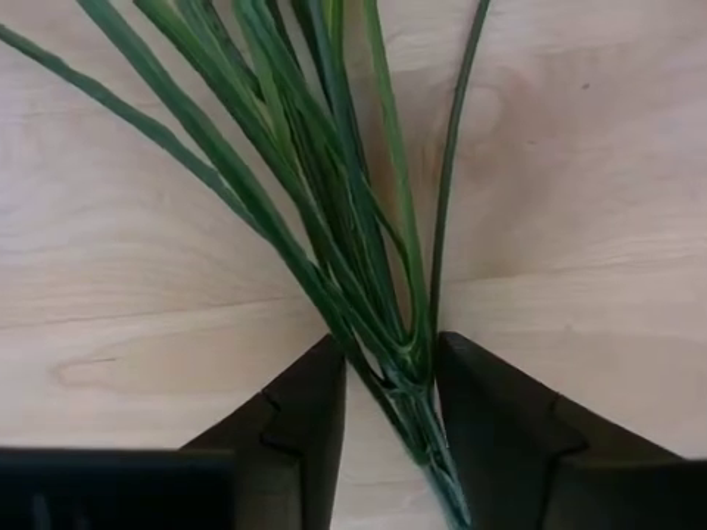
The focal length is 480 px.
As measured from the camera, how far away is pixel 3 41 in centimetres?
10.0

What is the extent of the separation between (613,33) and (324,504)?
10.7cm

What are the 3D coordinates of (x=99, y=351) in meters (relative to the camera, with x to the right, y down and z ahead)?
(-0.061, 0.021, 0.110)

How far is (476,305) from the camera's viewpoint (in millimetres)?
108

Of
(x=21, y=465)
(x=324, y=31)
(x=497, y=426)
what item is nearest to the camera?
(x=21, y=465)

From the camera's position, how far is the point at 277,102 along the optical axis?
0.331ft

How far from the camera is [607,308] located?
0.353ft

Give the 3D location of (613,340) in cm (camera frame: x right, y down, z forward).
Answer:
(5.8, 1.7, 10.9)

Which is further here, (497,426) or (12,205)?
(12,205)

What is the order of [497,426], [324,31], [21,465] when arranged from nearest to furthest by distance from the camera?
[21,465], [497,426], [324,31]

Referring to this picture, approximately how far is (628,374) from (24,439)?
14.6 centimetres

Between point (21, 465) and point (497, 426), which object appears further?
point (497, 426)

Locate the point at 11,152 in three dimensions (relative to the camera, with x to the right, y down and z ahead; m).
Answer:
(-0.078, -0.026, 0.104)

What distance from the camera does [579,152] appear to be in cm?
10.3

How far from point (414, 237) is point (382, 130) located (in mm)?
24

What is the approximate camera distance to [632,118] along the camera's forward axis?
101mm

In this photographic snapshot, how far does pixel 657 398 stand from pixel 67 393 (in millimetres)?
139

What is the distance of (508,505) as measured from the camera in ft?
0.226

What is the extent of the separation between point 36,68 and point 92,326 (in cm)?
5.9

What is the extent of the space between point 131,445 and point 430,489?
0.074 metres

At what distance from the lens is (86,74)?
101 millimetres

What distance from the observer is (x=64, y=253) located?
0.107 m

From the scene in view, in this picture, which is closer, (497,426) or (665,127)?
(497,426)
